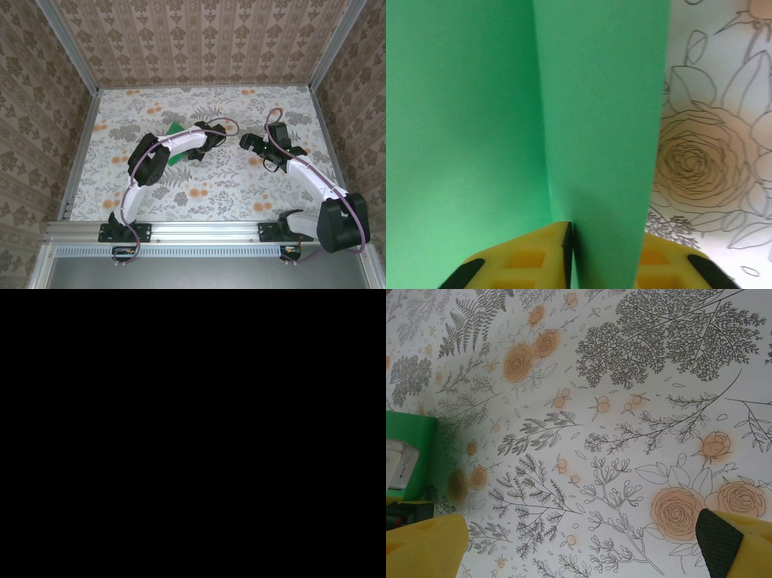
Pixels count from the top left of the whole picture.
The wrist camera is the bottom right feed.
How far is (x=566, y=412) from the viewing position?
0.228m

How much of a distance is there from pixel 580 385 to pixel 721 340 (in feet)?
0.384

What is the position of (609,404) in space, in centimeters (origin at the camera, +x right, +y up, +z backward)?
(2.6, 2.5, -20.6)

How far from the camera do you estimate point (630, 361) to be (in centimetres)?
20.1

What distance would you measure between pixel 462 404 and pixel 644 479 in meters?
0.250

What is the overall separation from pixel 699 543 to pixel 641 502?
0.305ft

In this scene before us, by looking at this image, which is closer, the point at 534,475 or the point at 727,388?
the point at 727,388

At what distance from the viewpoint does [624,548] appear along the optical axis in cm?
18.9

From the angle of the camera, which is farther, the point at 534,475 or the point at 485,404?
the point at 485,404

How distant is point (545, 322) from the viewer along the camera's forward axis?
25.1 centimetres

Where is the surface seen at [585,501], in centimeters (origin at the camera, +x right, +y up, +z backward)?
(0.4, -6.1, -21.0)

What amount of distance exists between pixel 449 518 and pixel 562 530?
0.150 metres

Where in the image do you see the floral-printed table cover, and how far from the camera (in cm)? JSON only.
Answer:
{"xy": [627, 409], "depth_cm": 19.8}

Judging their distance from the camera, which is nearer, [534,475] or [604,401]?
[604,401]

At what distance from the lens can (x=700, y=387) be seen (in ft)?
0.566

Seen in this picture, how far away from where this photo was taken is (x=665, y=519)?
0.176 meters

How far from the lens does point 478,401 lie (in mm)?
293

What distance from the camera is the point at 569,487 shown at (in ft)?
0.718
